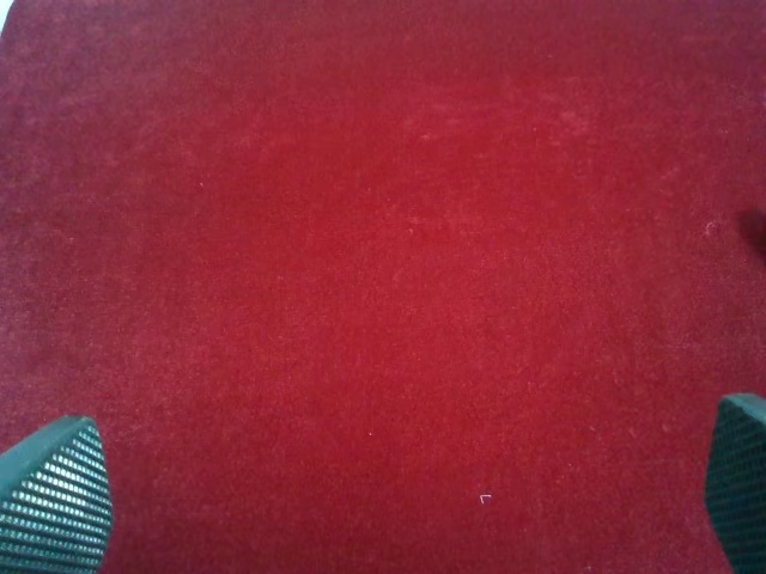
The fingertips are 9 inches off the tabletop.
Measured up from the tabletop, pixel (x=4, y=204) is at 0 inches.
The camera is 14 inches above the tabletop.
